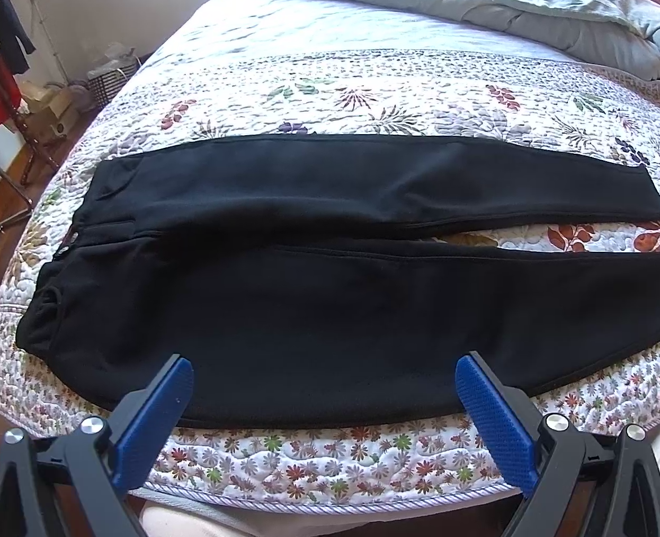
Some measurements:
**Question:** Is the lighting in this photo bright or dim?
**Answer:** Bright

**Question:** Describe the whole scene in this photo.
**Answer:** A pair of black trousers lies flat across a bed covered with a floral quilt, with grey bedding bunched at the far end. Two gripper fingers with blue pads reach in from the bottom edge. Part of a wooden floor and some household items show at the upper left.

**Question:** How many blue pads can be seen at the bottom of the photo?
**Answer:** Two

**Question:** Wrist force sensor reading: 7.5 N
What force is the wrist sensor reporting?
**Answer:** 7.5 N

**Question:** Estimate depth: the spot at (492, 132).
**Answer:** It's roughly 40.6 cm from the lens.

